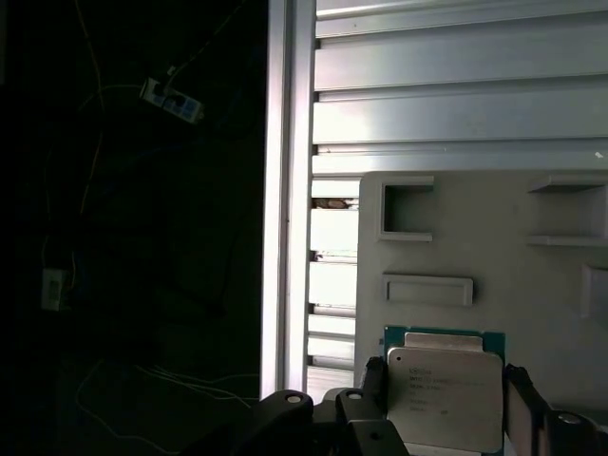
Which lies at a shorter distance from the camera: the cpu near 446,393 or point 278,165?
the cpu near 446,393
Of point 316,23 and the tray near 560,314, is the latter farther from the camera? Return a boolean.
false
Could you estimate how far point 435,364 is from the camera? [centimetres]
14.3 cm
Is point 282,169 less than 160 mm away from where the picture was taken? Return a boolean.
false
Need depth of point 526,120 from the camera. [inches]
9.6 in
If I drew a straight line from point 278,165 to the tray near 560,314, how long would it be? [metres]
0.211 m
